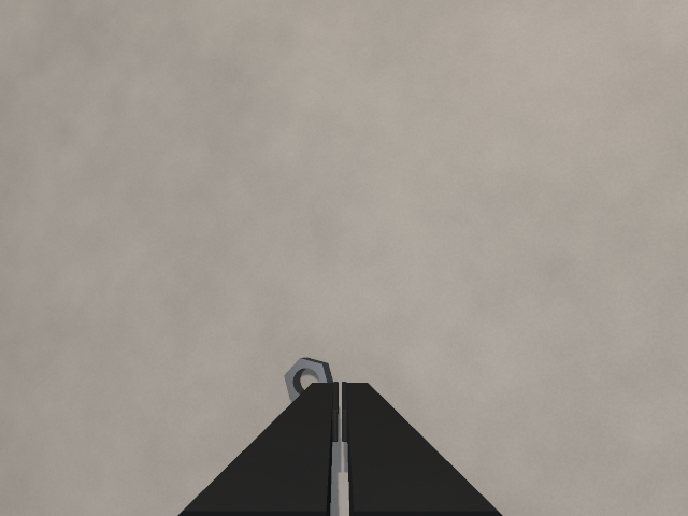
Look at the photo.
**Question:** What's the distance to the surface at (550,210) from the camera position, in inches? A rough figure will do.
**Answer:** 7 inches.

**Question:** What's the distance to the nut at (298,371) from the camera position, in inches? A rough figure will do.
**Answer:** 7 inches.

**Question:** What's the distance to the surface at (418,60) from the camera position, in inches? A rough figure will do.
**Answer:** 8 inches.

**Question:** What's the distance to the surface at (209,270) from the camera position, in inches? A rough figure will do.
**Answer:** 8 inches.

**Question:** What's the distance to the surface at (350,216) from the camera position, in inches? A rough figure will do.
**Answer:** 8 inches.

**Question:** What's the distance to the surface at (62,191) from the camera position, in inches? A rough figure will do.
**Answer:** 9 inches.

